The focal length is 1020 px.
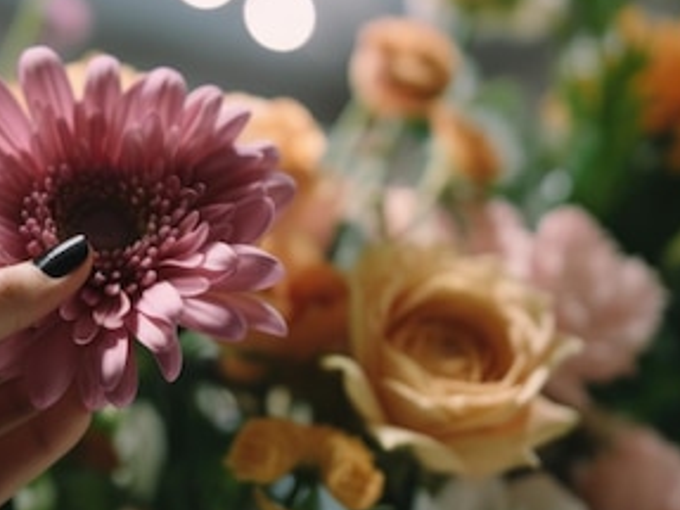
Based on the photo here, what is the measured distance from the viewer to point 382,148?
2.16ft

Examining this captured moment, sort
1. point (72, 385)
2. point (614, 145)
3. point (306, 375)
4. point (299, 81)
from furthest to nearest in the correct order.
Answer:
point (299, 81), point (614, 145), point (306, 375), point (72, 385)

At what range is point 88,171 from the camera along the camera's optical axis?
329 millimetres

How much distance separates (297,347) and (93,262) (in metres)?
0.15

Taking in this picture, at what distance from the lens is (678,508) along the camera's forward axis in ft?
1.76

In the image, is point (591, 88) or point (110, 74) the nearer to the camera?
point (110, 74)

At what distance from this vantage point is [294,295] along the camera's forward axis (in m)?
0.44

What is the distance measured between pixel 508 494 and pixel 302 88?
10.7 ft

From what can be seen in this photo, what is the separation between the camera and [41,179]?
323 mm

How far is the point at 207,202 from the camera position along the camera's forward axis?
1.07ft

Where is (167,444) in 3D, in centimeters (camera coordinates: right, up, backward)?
(-8, -9, -46)

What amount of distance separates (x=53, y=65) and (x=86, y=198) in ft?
0.15

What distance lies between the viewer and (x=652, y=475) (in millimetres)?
542

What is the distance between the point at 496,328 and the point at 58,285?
0.22 m

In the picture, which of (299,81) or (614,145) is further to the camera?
(299,81)

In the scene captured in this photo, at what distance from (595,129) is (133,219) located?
0.46 meters

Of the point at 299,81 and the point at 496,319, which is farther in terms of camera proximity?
the point at 299,81

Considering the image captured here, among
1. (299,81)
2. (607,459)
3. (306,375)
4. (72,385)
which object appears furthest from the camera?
(299,81)

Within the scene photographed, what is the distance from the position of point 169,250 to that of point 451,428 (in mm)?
152

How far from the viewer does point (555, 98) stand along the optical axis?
808 millimetres

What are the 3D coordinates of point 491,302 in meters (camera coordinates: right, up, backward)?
(0.06, -0.02, -0.45)

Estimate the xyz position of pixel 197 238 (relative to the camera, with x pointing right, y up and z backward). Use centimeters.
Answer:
(-4, 1, -31)

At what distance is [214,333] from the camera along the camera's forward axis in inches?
11.6
